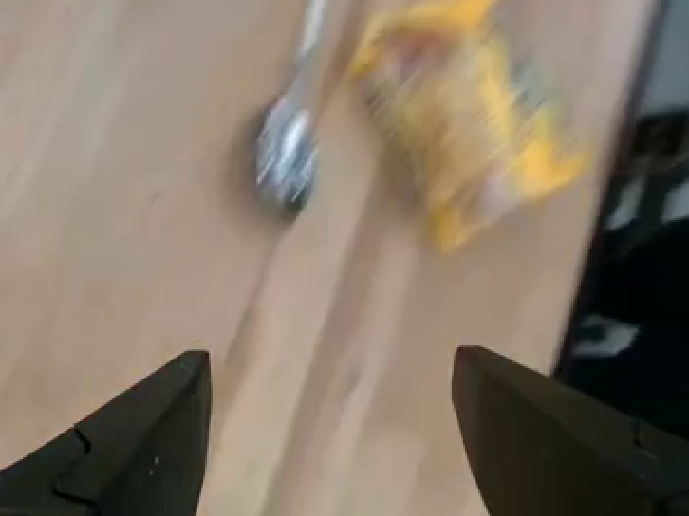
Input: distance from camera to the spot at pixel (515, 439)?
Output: 8.7 centimetres
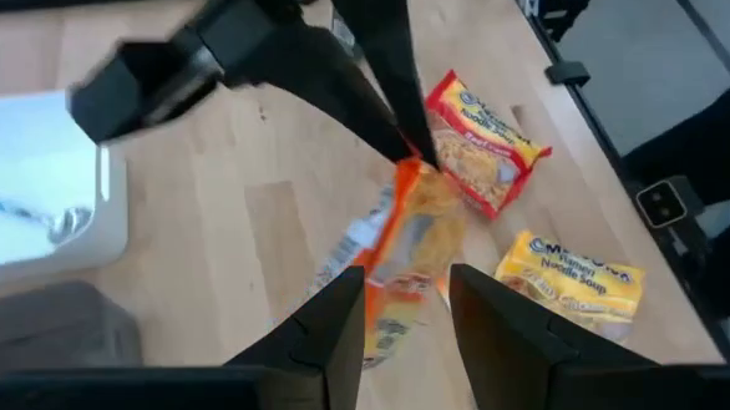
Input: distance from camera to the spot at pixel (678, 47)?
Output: 184.7 centimetres
